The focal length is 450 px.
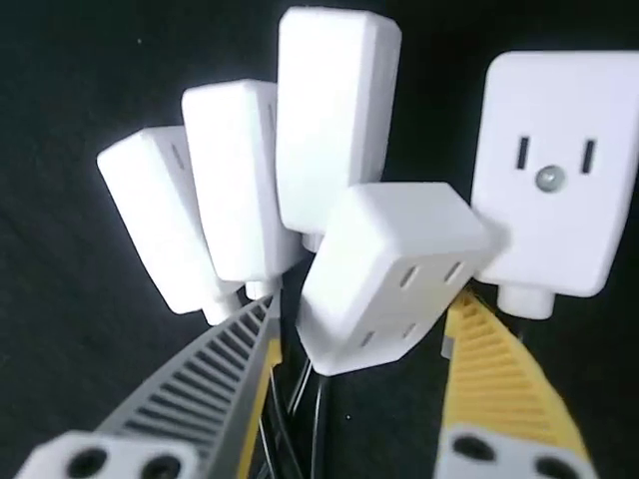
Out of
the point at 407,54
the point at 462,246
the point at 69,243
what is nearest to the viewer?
the point at 462,246

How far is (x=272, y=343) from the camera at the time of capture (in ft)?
0.363

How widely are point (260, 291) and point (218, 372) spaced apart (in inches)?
1.41

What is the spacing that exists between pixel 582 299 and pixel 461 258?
0.046 m

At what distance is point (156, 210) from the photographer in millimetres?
123

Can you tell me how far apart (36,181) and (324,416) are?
0.139 metres

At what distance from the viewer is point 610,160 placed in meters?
0.093

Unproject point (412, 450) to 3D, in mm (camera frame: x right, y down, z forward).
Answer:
(32, 66, 140)

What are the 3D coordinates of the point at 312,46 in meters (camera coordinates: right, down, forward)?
(0.001, -0.040, 0.098)

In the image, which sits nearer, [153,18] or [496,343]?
[496,343]

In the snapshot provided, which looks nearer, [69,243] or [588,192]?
[588,192]

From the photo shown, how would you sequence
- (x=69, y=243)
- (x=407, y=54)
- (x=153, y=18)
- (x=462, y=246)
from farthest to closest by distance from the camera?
(x=69, y=243), (x=153, y=18), (x=407, y=54), (x=462, y=246)

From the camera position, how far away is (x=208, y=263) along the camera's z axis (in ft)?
0.416

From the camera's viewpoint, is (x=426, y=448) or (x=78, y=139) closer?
(x=426, y=448)

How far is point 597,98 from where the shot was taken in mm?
91

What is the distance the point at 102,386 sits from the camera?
0.599 feet

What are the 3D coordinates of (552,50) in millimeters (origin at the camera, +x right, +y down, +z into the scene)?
(59, -44, 109)

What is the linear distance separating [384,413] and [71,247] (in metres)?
0.130

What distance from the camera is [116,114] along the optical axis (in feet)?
0.517

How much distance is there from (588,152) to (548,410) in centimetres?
5.2

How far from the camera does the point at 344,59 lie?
0.315 ft

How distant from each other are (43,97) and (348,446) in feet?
0.538

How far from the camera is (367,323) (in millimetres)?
101
